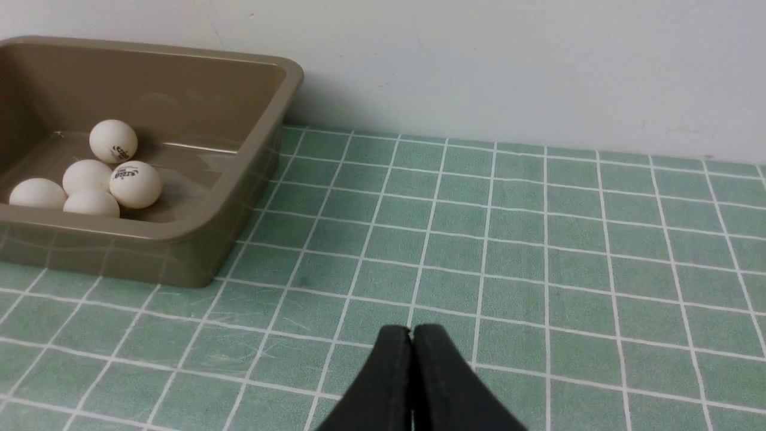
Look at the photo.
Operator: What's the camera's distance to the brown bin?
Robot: Looks like 51.4 centimeters.
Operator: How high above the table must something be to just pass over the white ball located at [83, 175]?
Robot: Its top is 3.9 centimeters up.
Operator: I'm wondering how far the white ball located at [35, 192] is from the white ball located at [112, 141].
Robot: Best guess: 8.1 centimeters.
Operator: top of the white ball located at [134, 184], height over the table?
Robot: Its top is 3.8 centimeters up.
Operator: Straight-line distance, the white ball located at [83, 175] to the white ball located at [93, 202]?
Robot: It's about 3.1 centimeters.
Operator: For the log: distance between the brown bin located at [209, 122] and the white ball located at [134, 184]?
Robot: ~9.9 centimeters
